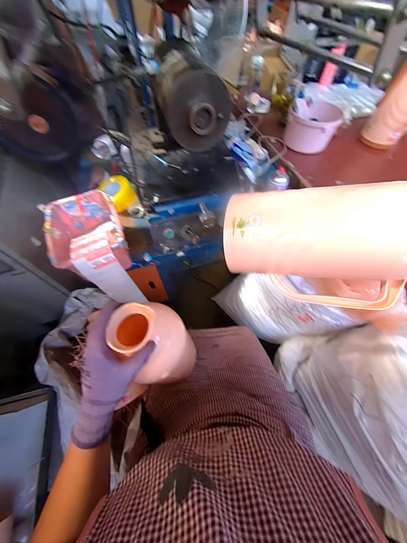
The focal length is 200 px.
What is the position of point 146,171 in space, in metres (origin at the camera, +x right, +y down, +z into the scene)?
(-0.169, -0.297, 0.587)

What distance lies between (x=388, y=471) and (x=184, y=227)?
70.6 centimetres

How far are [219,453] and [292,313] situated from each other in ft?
1.44

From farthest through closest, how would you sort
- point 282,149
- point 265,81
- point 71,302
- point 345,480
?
point 265,81
point 282,149
point 71,302
point 345,480

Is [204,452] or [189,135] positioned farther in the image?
[189,135]

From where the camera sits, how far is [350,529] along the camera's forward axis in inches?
6.88

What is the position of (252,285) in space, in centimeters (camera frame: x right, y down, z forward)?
(18.3, 5.2, 73.7)

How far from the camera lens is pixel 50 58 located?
22.97 inches

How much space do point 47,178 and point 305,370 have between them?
1.11m

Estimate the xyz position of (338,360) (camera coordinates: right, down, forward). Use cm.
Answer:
(34.3, 22.6, 50.4)

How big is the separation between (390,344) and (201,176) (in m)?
0.65

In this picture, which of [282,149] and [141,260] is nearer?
[141,260]

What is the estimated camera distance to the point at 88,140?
2.500 feet

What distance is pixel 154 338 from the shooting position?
296 mm

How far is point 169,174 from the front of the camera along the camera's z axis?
598 millimetres

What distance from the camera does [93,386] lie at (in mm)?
256

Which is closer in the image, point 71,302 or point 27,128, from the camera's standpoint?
point 27,128

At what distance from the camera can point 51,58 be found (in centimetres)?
58.7

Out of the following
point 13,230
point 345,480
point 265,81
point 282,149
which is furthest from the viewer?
point 265,81

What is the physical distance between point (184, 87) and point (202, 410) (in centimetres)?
64.0

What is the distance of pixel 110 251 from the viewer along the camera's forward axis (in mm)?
484

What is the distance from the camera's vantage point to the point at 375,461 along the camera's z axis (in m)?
0.41

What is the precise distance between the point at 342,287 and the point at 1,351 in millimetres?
958
